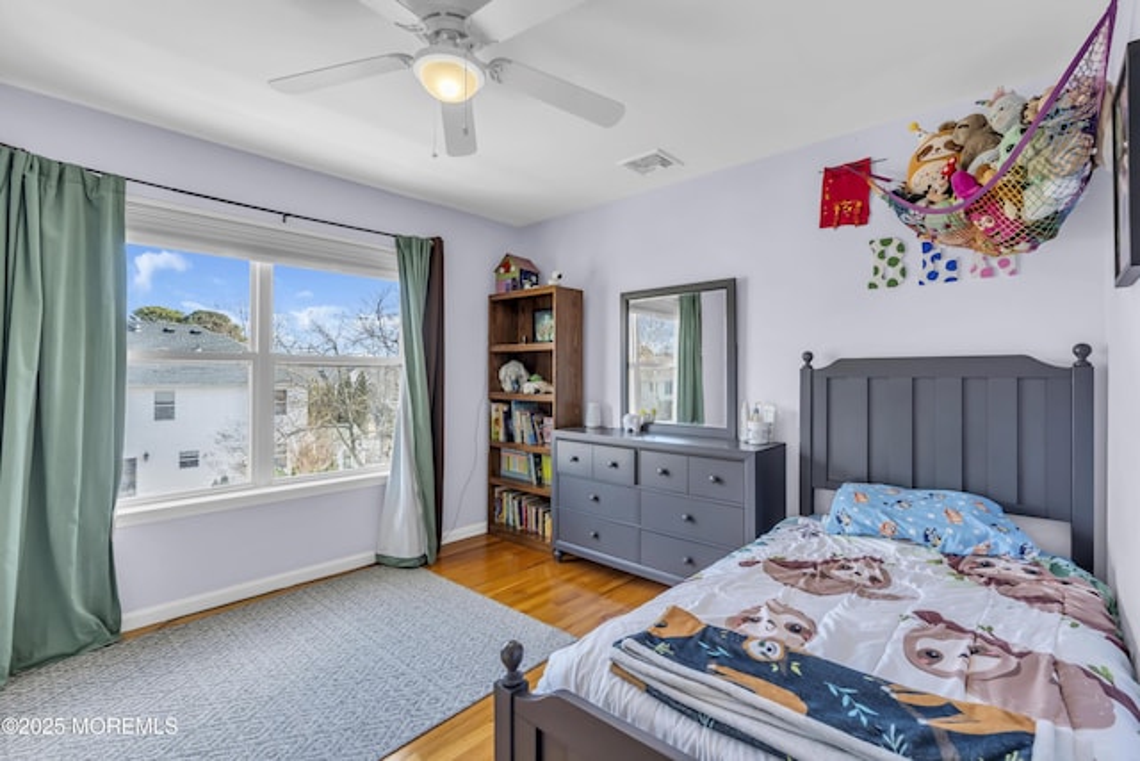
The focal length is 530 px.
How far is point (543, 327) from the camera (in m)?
3.951
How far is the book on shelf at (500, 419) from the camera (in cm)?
405.1
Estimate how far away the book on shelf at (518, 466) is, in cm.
397.3
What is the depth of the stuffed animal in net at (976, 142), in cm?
183.1
